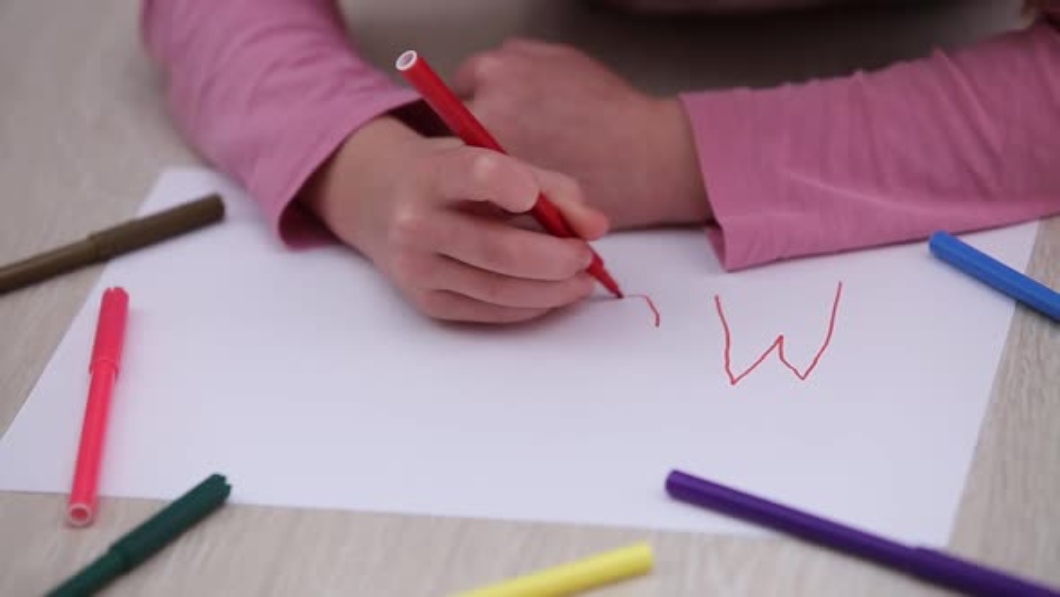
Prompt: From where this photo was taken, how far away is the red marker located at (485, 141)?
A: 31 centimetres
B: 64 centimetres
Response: B

